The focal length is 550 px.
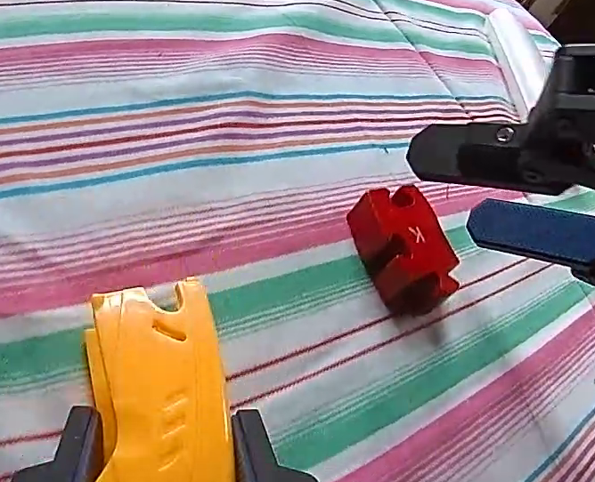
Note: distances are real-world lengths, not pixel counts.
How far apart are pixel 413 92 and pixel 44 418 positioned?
245 mm

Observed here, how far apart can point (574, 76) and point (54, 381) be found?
13.7cm

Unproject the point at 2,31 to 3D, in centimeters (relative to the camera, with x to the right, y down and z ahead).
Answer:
(-10.7, -8.3, 17.6)

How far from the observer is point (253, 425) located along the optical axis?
0.361 ft

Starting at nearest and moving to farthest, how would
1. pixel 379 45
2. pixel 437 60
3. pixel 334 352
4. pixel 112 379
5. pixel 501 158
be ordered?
1. pixel 112 379
2. pixel 501 158
3. pixel 334 352
4. pixel 379 45
5. pixel 437 60

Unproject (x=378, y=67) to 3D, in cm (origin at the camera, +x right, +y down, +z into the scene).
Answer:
(4.7, -9.3, 28.5)

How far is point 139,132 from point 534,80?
0.287 metres

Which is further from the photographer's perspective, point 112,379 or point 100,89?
point 100,89

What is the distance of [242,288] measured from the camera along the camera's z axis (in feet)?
0.528

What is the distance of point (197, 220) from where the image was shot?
0.548 feet

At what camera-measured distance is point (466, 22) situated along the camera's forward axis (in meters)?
0.407

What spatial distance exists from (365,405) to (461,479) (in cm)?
4.3

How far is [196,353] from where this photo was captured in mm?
120

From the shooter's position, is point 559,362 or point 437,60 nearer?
point 559,362

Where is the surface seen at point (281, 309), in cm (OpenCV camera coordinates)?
(-0.5, 2.0, 16.3)

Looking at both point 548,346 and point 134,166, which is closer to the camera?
point 134,166

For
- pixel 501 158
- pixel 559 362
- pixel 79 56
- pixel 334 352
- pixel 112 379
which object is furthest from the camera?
pixel 559 362

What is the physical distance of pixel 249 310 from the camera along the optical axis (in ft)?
0.518

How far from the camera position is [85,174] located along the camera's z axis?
0.158m

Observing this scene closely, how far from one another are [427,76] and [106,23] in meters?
0.185

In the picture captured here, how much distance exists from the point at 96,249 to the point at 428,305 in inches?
4.53

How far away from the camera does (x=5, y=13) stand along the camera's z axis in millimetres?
182

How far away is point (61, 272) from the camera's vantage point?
0.446 feet
